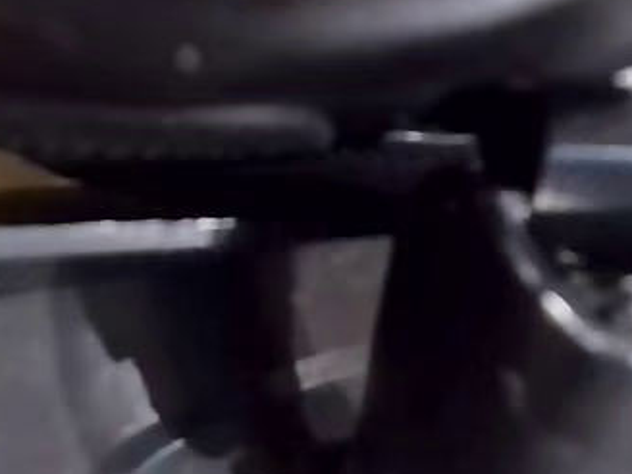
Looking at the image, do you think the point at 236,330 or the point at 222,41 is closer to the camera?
the point at 222,41

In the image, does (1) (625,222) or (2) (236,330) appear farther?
(2) (236,330)

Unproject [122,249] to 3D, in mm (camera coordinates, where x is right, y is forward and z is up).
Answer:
(-25, 72, -2)

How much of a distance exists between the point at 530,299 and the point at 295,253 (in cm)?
5.7

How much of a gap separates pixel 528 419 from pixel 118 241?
0.050m

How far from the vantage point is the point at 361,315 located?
0.361 feet

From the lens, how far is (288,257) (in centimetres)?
10.1

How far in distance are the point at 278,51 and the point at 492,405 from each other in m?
0.035

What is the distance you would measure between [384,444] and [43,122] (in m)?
0.051

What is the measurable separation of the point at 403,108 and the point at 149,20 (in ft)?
0.082

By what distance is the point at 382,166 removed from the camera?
0.225 ft

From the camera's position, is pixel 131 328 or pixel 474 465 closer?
pixel 474 465

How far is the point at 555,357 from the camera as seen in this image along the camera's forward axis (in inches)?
1.75

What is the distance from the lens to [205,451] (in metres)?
0.101

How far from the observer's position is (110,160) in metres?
0.066

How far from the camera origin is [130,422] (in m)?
0.096

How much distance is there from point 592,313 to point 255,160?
0.130ft

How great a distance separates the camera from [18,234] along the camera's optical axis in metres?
0.064

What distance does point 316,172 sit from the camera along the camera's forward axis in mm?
72

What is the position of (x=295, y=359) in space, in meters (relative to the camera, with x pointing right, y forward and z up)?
(-0.004, 0.106, -0.023)

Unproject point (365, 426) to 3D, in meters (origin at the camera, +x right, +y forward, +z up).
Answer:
(0.006, 0.073, -0.025)
